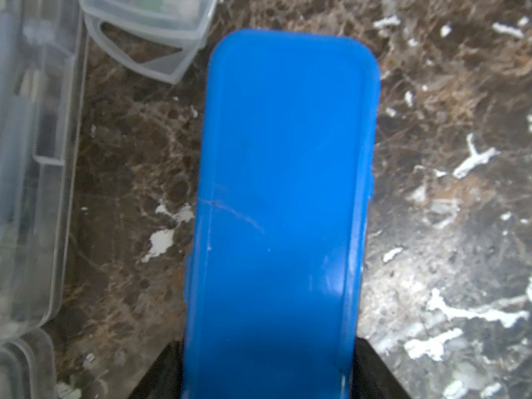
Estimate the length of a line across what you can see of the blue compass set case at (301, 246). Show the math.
True size ≈ 4.7 cm
Edge pixels: (194, 234), (363, 253)
Size in the image = √((363 - 194)² + (253 - 234)²) = 170 px
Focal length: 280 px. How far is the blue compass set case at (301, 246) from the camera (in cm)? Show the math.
Distance = focal length × true size / size in the image = 280 × 4.7 / 170 = 7.7 cm
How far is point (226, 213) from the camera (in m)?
0.077
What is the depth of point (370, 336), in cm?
9.7
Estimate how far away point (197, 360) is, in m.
0.076
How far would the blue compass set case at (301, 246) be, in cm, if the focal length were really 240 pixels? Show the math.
Distance = focal length × true size / size in the image = 240 × 4.7 / 170 = 6.6 cm
